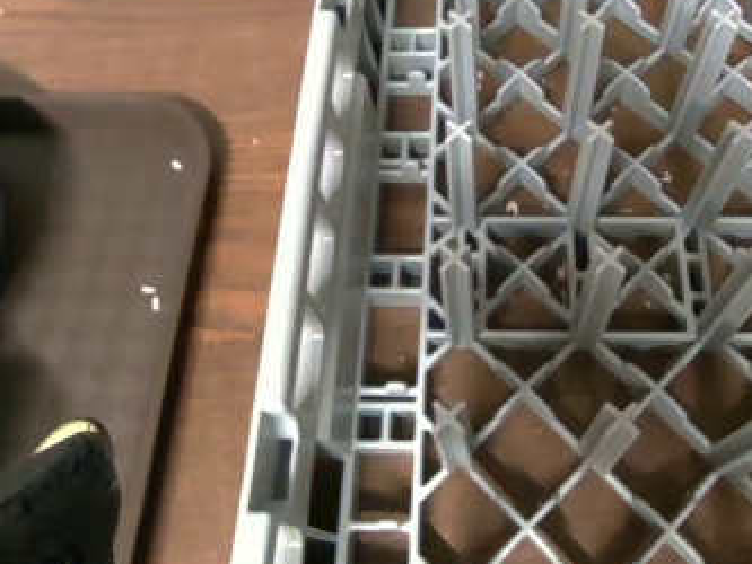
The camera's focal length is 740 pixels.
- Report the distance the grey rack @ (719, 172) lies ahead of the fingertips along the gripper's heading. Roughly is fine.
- Estimated 21 cm.
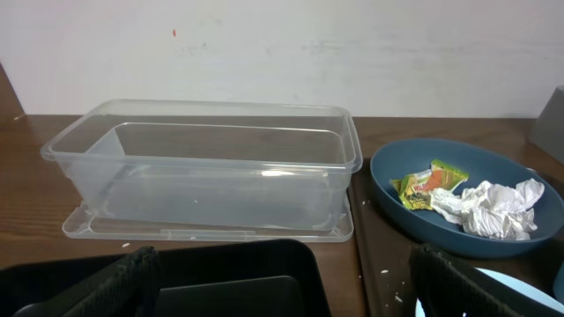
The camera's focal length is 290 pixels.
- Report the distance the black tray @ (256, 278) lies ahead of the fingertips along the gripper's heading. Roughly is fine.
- Estimated 13 cm.
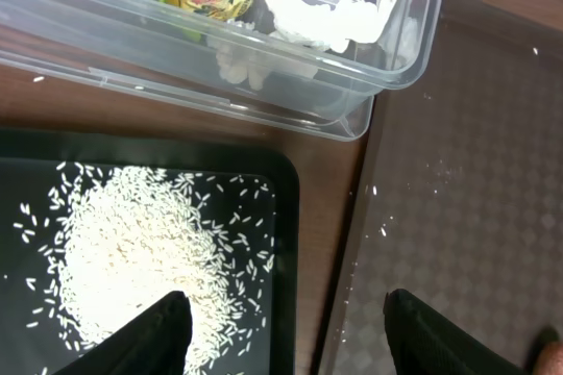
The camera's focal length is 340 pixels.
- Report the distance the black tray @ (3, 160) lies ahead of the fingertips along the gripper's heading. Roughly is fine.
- Estimated 14 cm.
